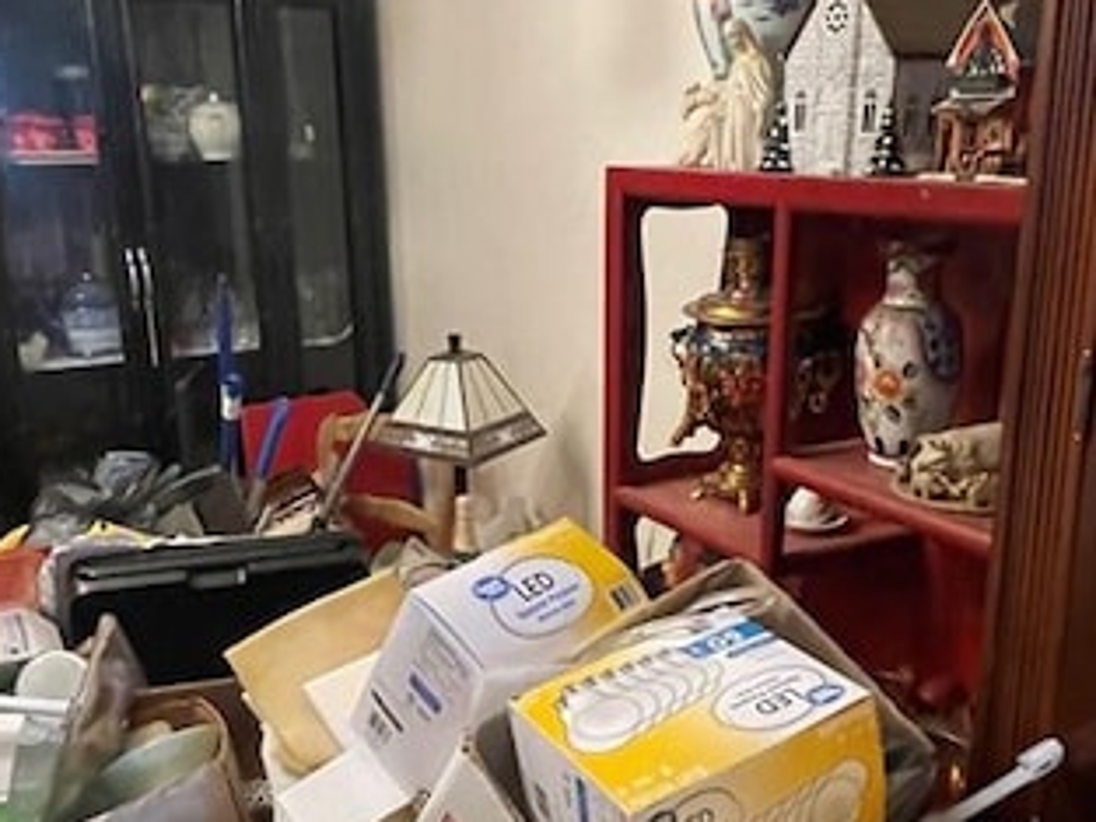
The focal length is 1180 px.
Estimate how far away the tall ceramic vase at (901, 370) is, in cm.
99.0
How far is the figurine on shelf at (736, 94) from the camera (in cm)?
113.9
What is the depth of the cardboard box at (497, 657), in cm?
86.5
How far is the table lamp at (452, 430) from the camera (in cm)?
161.8
